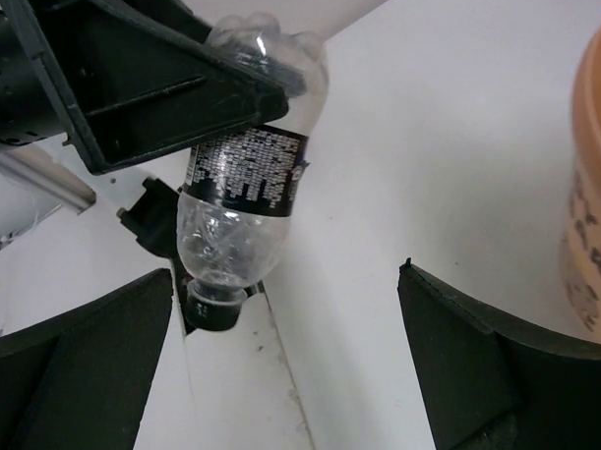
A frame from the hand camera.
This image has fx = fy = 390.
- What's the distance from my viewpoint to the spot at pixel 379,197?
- 477 millimetres from the camera.
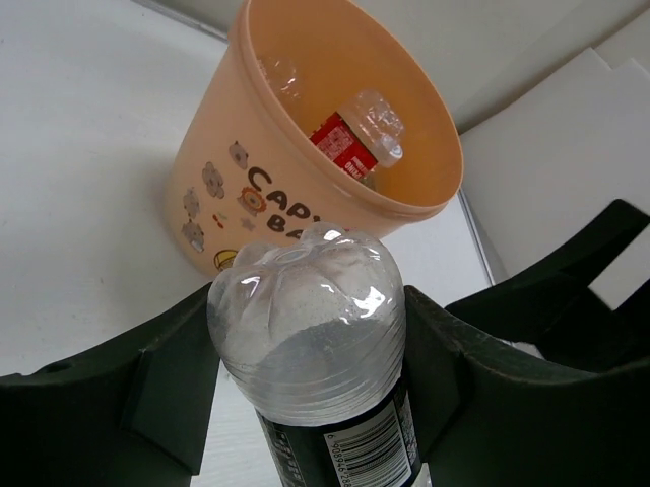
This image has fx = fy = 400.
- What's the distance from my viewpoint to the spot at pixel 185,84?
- 540 millimetres from the camera.
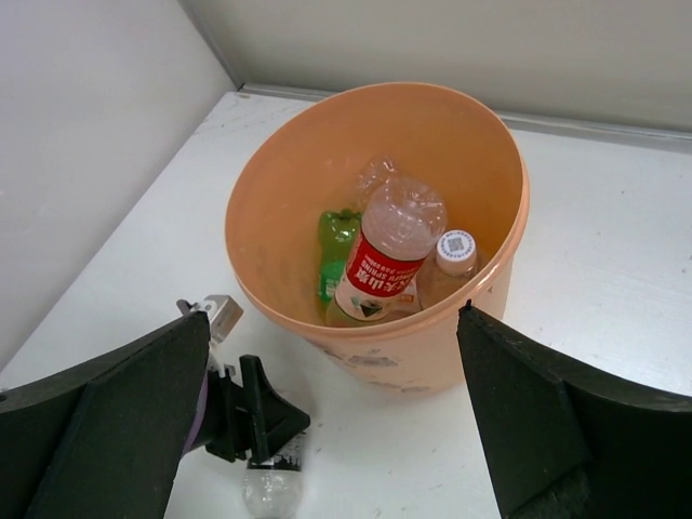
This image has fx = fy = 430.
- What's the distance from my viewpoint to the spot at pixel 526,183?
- 285 millimetres from the camera.
